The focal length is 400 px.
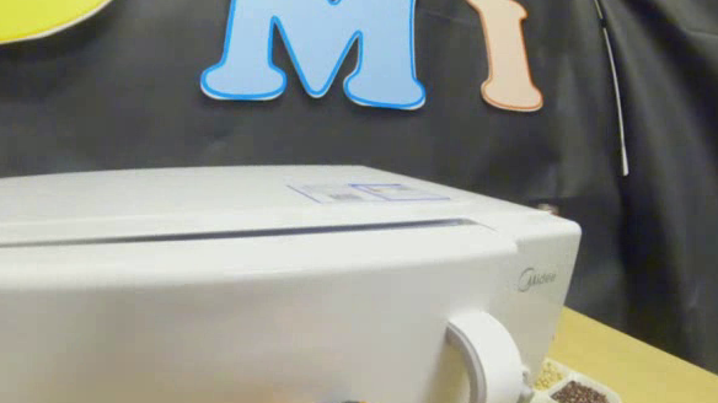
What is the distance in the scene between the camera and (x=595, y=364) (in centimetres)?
44.6

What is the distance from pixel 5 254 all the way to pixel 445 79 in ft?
2.206

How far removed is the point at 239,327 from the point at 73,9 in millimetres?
515

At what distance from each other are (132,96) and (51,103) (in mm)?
109

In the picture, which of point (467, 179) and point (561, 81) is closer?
point (467, 179)

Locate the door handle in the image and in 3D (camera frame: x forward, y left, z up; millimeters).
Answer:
(485,383), at (131, -50, -78)

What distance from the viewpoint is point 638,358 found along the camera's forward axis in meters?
0.447

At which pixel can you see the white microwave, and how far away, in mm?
(161, 359), 104 mm

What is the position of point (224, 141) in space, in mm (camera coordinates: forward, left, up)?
(488, 174, 91)

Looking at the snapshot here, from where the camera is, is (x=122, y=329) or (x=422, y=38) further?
(x=422, y=38)

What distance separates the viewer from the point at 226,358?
0.114 meters

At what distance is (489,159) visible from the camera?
70.4 centimetres

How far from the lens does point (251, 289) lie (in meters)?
0.115

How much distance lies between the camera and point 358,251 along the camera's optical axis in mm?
134

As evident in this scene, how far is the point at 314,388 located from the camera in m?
0.130

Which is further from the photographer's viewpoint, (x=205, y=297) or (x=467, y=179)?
(x=467, y=179)

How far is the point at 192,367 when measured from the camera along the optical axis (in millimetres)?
109

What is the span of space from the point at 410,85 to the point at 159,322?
1.935 ft

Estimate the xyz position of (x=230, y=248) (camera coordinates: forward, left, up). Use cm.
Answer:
(12.1, 4.1, -1.7)
